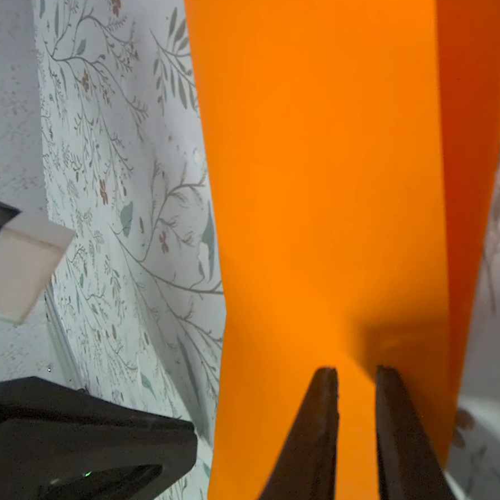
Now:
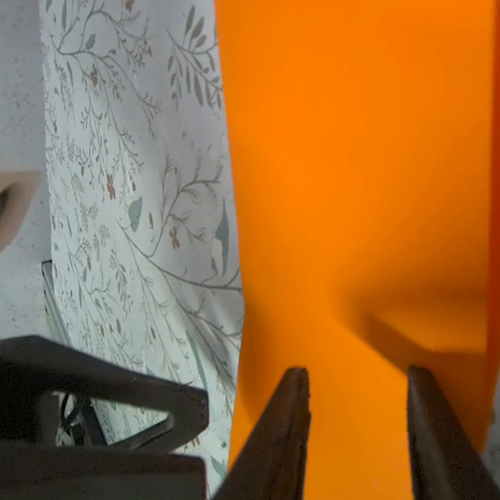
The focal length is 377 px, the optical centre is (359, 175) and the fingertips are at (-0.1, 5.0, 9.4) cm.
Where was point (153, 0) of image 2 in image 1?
[138, 3]
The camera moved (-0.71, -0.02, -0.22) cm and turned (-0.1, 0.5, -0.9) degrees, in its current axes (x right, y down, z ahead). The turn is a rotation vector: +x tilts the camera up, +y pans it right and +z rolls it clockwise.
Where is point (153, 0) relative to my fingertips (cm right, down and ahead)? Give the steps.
Match in image 1: (138, 3)
Lens distortion: small
Without the rotation = (138, 3) rotated by (0.1, -0.5, 0.9) degrees = (136, -2)
Disparity in x = 136 - 153 = -17 px
Pixels from centre = 136 - 359 = -223 px
Depth = (focal length × move right - pixels from centre × move ahead) / disparity = (377 × (-0.71) - (-223) × (-0.22)) / (-17) = (-267.67 - 49.06) / (-17) = -316.73 / (-17) = 18.6 cm
Right of the camera ≈ -10.2 cm
Down from the camera ≈ -8.1 cm
From the fingertips = (right, down, depth) - fingertips = (-10.2, -8.1, 18.6) - (-0.1, 5.0, 9.4) = (-10.1, -13.1, 9.2) cm
Between the fingers? no
